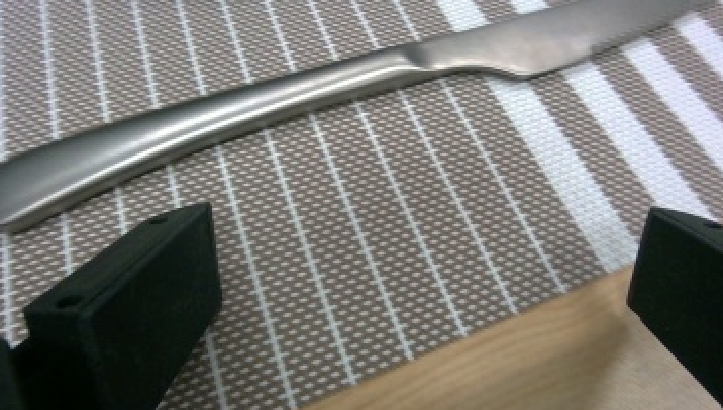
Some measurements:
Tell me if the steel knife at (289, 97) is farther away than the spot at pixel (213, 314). yes
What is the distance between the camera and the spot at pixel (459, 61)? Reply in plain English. It's roughly 121 mm from the lens.
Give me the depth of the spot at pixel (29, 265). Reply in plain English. Approximately 102 mm.
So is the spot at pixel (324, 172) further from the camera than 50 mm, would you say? yes
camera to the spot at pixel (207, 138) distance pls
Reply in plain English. Maybe 112 mm.
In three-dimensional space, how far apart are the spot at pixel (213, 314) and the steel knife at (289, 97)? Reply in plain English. roughly 57 mm
